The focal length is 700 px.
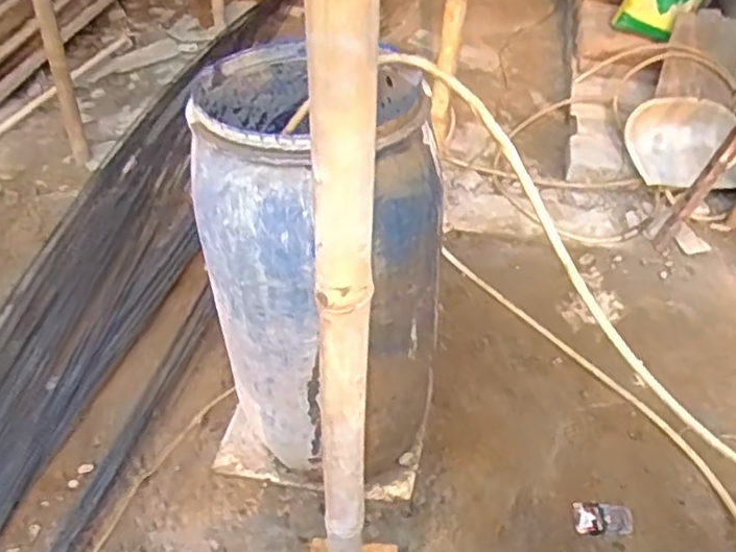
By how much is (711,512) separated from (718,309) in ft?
2.366

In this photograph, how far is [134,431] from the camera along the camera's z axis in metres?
1.896

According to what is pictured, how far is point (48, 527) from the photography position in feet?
5.508

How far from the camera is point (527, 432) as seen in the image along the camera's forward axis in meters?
1.836

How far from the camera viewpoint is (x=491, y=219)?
2.563 meters

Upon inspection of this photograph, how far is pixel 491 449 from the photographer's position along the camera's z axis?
1788 millimetres

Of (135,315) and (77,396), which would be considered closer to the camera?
(77,396)

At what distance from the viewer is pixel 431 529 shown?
162.2 centimetres

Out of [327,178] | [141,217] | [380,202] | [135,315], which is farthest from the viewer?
[141,217]

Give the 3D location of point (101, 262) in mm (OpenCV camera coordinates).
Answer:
(-900, -43, 2384)

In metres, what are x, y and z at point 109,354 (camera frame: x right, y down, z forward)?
(-0.776, 0.237, 2.094)

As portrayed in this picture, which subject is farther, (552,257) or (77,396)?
(552,257)

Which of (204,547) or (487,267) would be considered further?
(487,267)

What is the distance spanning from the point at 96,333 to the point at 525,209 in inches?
58.94

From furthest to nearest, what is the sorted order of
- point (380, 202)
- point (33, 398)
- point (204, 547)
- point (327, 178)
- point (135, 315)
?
point (135, 315) → point (33, 398) → point (204, 547) → point (380, 202) → point (327, 178)

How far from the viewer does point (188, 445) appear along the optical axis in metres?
1.834

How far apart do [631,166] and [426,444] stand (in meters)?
1.460

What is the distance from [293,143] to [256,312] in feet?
1.156

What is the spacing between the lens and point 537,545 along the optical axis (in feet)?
5.243

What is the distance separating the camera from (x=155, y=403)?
76.92 inches

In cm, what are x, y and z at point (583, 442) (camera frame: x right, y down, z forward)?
(56.9, 44.4, 183.3)

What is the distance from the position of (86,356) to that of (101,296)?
0.857 feet

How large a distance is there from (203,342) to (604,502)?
1185 mm
